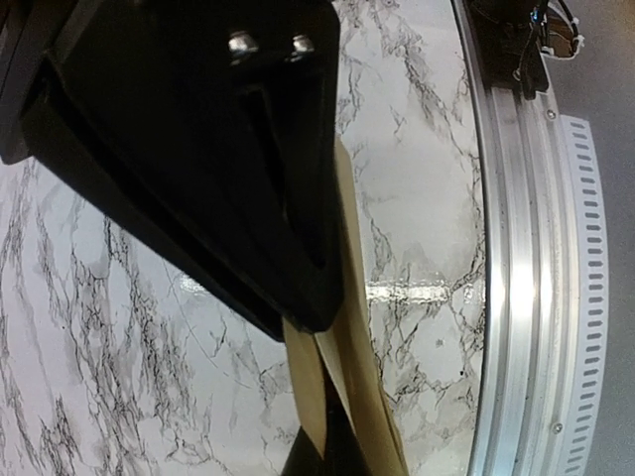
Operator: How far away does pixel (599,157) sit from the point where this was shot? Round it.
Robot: 9 inches
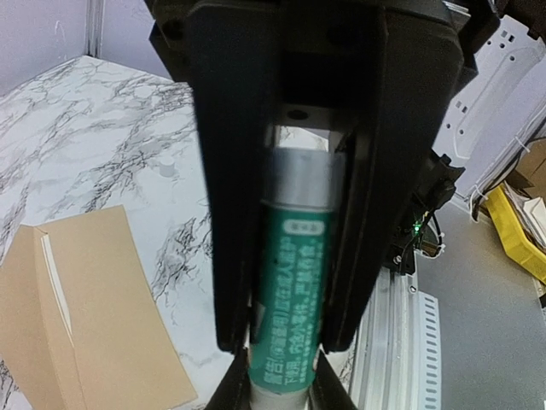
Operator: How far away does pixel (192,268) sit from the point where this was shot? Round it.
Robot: 11 inches
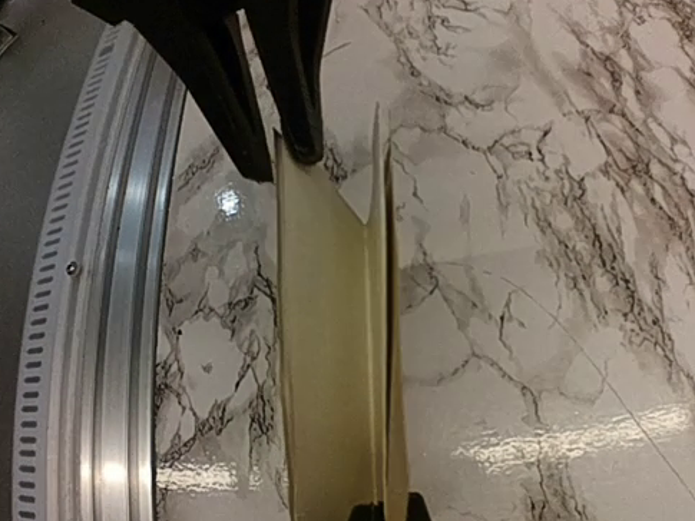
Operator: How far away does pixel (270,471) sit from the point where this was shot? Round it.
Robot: 9 inches
